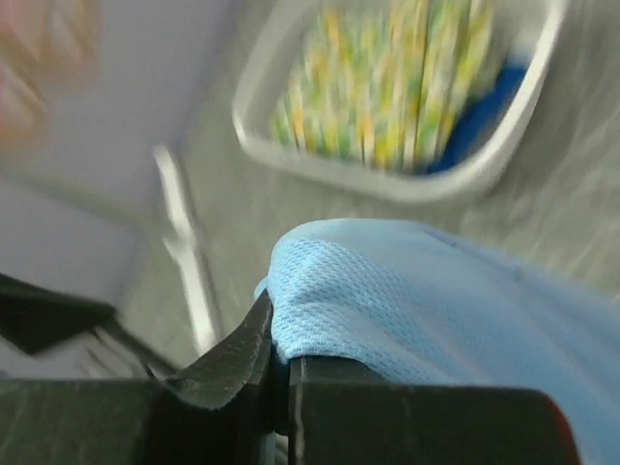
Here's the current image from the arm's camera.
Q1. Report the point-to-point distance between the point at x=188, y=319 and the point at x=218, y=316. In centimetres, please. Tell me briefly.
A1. Estimated: 6.0 cm.

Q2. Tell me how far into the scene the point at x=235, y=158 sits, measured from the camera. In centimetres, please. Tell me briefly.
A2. I'd estimate 68.9 cm.

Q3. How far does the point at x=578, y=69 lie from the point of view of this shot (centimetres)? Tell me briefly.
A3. Around 43.2 cm.

